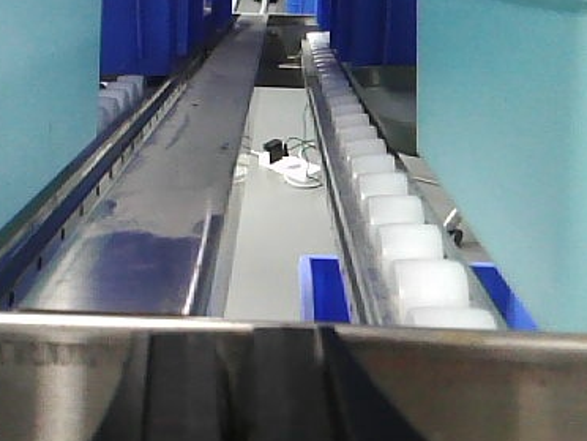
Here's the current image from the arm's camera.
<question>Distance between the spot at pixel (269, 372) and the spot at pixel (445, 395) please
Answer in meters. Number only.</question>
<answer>0.094</answer>
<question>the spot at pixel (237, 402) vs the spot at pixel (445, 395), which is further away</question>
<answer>spot at pixel (445, 395)</answer>
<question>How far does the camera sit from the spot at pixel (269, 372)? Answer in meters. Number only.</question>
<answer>0.102</answer>
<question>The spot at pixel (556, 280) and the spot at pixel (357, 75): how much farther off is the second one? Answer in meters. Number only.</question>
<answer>0.425</answer>
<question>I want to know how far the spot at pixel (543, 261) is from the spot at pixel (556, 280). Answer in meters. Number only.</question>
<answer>0.011</answer>
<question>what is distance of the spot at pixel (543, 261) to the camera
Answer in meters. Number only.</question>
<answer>0.242</answer>
